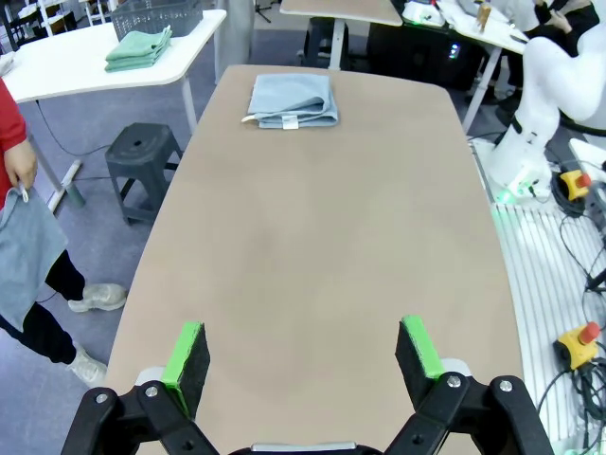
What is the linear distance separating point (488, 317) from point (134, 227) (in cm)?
161.7

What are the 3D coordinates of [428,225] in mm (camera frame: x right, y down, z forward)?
(218, -16, 562)

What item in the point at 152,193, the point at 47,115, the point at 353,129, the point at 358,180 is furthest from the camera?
the point at 47,115

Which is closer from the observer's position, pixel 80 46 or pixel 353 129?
pixel 353 129

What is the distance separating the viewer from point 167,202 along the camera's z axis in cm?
57.0

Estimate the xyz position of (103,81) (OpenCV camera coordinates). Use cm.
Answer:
(-58.5, -45.4, 83.3)

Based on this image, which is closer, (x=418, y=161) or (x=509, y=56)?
(x=418, y=161)

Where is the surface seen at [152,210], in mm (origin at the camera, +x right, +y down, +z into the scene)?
(-726, -114, 1583)

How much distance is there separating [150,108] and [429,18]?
1.899 m

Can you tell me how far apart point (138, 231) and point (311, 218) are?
4.366 ft

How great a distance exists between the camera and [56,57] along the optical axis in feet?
3.200

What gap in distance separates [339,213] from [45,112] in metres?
2.891

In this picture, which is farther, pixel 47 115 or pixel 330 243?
pixel 47 115

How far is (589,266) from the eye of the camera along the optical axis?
69.1 centimetres

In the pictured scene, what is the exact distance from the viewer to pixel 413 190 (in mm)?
606

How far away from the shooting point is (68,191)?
1559mm

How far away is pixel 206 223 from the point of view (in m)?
0.546

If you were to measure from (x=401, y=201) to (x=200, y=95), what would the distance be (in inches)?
82.72

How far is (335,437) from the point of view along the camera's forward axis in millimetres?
371

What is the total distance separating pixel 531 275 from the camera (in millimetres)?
673

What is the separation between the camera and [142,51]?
0.819m

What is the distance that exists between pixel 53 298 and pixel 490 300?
68.62 inches

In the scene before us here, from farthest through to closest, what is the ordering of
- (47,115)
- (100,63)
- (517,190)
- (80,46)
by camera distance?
(47,115), (80,46), (100,63), (517,190)
